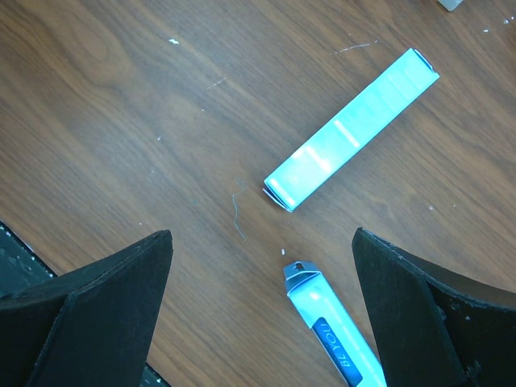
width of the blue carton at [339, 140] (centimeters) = 3
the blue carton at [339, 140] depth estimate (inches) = 10
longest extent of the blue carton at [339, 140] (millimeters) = 162
